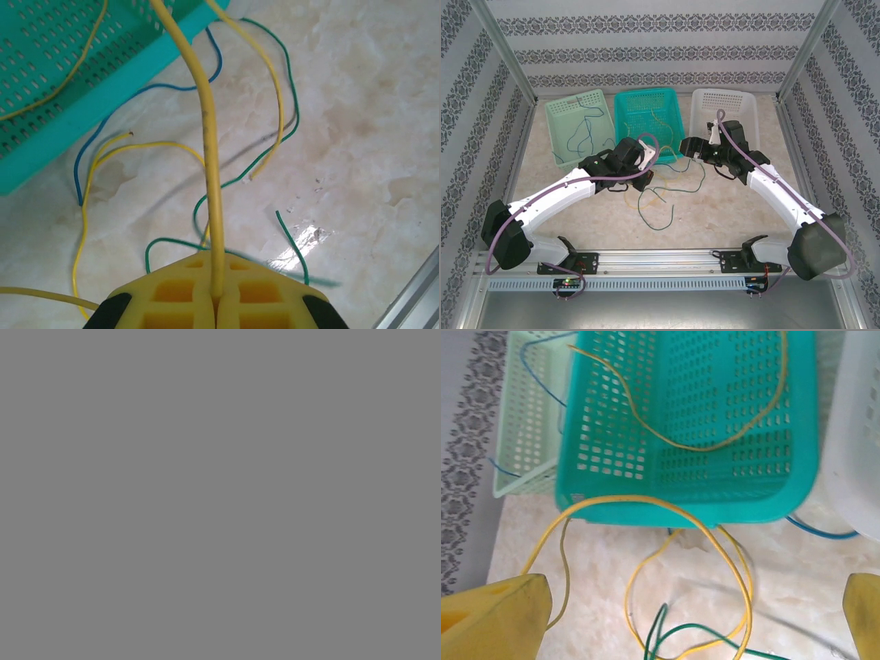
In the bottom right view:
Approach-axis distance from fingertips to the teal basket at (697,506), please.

Looks like 10.5 centimeters.

